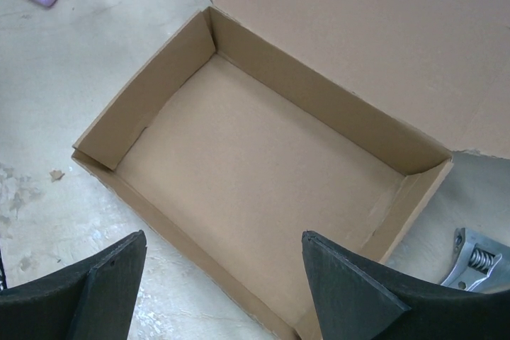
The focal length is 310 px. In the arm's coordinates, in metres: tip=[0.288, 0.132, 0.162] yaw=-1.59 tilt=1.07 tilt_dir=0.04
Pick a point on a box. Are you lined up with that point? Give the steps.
Box: pixel (248, 156)
Going straight down, the gripper lands at: (241, 241)
Gap right in the image ≈ 0.007 m
Gap up in the image ≈ 0.085 m
Image right, in the arm's axes = (cos(yaw), sin(yaw)) = (cos(-1.59), sin(-1.59)) = (-0.019, -1.000)
Image up, in the arm's axes = (-sin(yaw), cos(yaw)) = (1.000, -0.019)
Move = gap right × image right + gap up × image up = 0.007 × (-0.019, -1.000) + 0.085 × (1.000, -0.019) = (0.085, -0.009) m
New position = tip + move = (0.288, 0.132) + (0.085, -0.009) = (0.373, 0.123) m
Length of the move = √(0.085² + (-0.009)²) = 0.085 m
Lined up (within 0.02 m)? 0.085 ≥ 0.02, so no
